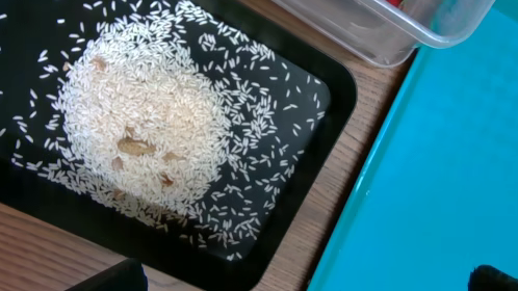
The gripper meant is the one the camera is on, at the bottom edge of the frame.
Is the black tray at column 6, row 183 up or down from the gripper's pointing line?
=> down
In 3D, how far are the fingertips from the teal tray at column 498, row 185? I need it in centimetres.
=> 26.8
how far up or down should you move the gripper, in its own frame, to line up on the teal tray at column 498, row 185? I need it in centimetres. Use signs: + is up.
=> -8.2
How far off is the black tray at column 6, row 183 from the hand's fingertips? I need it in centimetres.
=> 25.5
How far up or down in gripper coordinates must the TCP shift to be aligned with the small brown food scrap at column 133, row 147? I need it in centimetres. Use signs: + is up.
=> -3.1
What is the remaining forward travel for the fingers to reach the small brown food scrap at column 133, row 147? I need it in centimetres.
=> 15.9
